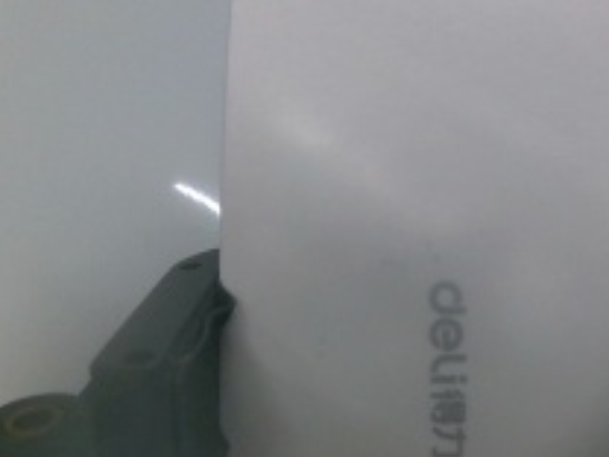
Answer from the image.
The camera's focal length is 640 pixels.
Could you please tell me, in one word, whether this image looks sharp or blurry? Blurry
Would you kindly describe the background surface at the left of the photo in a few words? A plain, pale, shiny surface
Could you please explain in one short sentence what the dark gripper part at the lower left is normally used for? It is normally used for grasping and holding objects.
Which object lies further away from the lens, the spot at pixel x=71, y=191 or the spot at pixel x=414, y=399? The spot at pixel x=71, y=191
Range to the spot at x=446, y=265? About 8.0 cm
